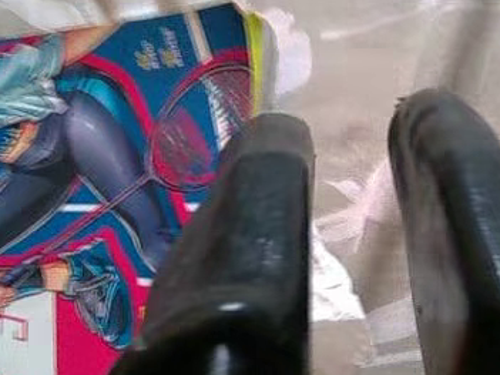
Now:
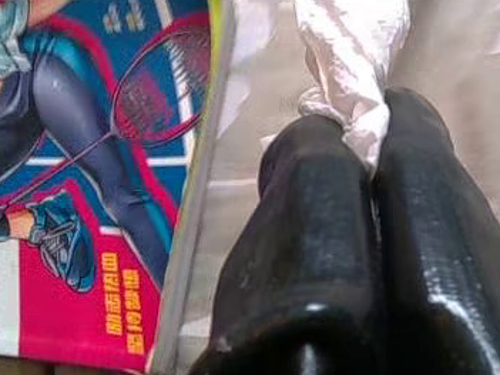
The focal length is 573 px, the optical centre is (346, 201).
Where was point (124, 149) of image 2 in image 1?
[162, 193]
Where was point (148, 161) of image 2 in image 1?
[188, 207]
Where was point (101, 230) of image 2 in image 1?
[140, 281]
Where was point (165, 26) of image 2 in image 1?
[203, 62]
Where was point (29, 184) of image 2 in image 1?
[64, 233]
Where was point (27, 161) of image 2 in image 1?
[63, 208]
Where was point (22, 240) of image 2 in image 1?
[57, 292]
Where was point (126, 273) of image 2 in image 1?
hidden
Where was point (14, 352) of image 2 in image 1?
out of view
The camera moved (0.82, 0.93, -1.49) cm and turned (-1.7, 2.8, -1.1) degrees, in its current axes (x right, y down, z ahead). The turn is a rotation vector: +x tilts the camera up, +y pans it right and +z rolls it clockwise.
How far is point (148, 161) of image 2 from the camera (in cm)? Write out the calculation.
Same point in image 1: (188, 207)
Lens distortion: small
With the camera's turn undone = (188, 207) rotated by (1.7, -2.8, 1.1) degrees = (157, 187)
Disparity in y = 187 - 161 = 26 px
Pixels from centre = 187 - 201 = -14 px
Depth = (focal length · move down - pixels from centre · move ahead) / disparity = (573 · 0.93 - (-14) · (-1.49)) / 26 = (532.89 - 20.86) / 26 = 512.03 / 26 = 19.7 cm
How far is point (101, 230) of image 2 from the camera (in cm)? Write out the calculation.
Same point in image 1: (140, 281)
Lens distortion: small
With the camera's turn undone = (140, 281) rotated by (1.7, -2.8, 1.1) degrees = (107, 261)
Disparity in y = 261 - 230 = 31 px
Pixels from centre = 261 - 201 = 60 px
Depth = (focal length · move down - pixels from centre · move ahead) / disparity = (573 · 0.93 - 60 · (-1.49)) / 31 = (532.89 - (-89.4)) / 31 = 622.29 / 31 = 20.1 cm
